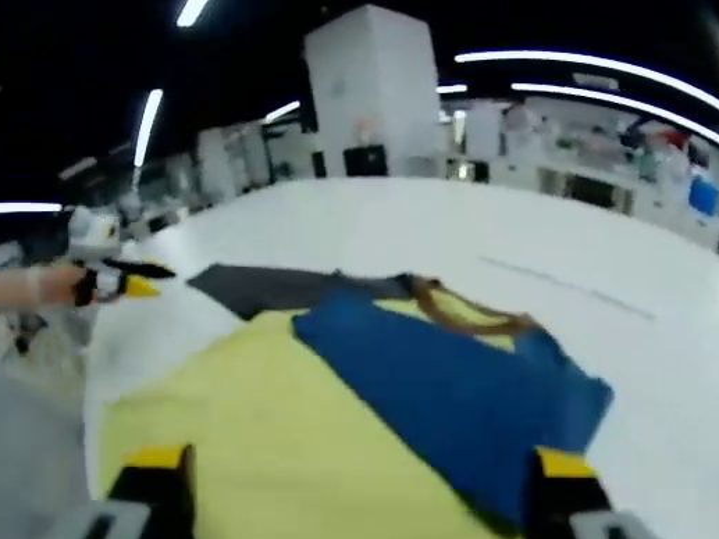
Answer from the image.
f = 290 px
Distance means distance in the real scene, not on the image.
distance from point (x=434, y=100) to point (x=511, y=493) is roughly three hundred fifty-eight centimetres
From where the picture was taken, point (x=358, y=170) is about two hundred sixty-nine centimetres away.
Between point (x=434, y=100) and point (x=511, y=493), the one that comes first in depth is point (x=511, y=493).
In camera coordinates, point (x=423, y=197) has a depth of eighty-two centimetres.
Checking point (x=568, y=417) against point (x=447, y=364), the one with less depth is point (x=568, y=417).
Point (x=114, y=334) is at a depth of thirty-nine centimetres.
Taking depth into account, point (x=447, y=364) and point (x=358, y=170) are two hundred sixty-seven centimetres apart.
